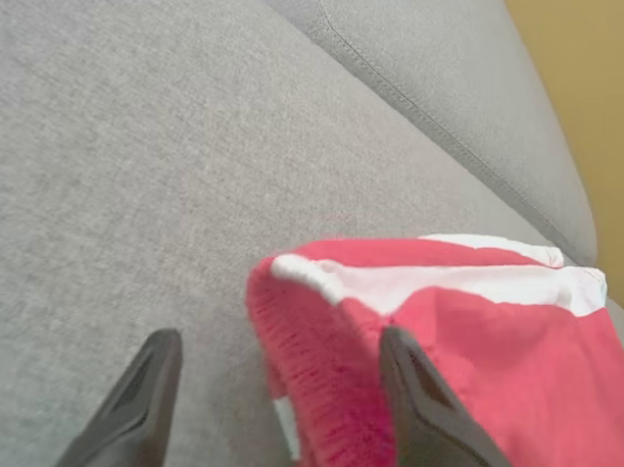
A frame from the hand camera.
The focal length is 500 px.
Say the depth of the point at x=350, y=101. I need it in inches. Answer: 12.3 inches
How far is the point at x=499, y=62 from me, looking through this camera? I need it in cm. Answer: 75.2 centimeters
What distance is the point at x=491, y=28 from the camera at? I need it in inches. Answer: 33.4 inches
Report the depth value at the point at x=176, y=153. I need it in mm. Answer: 178 millimeters
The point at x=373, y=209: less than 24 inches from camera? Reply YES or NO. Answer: YES
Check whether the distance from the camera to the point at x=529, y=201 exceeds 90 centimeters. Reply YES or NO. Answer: NO
